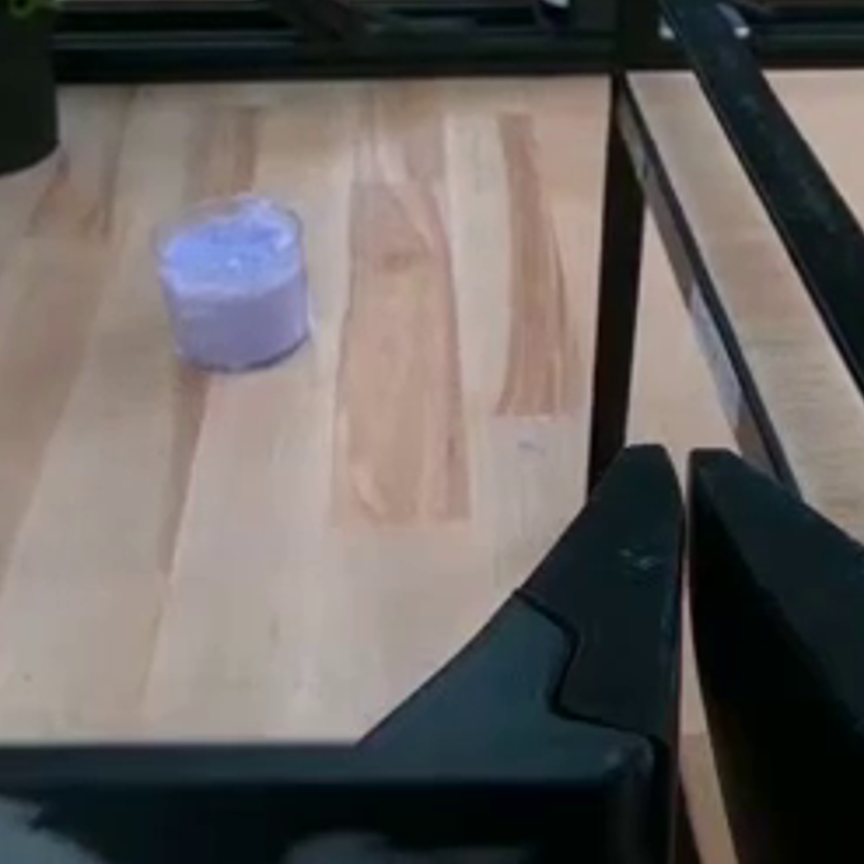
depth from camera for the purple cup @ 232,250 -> 0.397 metres from the camera.
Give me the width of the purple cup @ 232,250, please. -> Probably around 0.045 metres.
